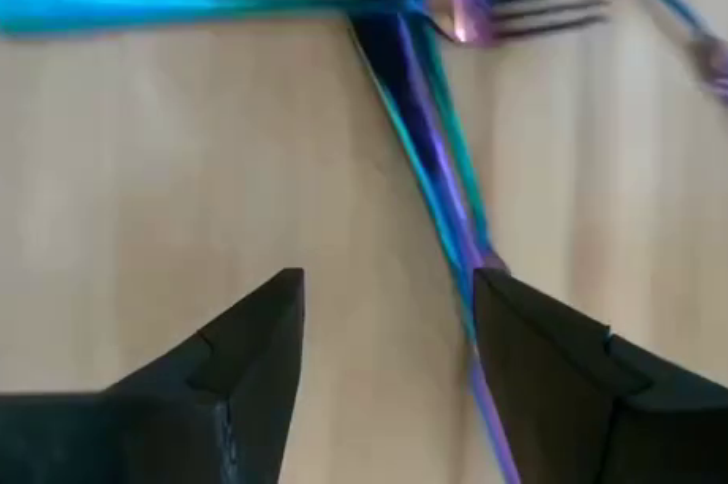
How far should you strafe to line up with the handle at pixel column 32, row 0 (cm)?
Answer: Close to 9.8 cm left.
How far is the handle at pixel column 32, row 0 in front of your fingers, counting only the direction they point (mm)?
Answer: 53 mm.
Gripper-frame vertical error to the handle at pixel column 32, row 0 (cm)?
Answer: It's 6.0 cm up in the gripper's frame.
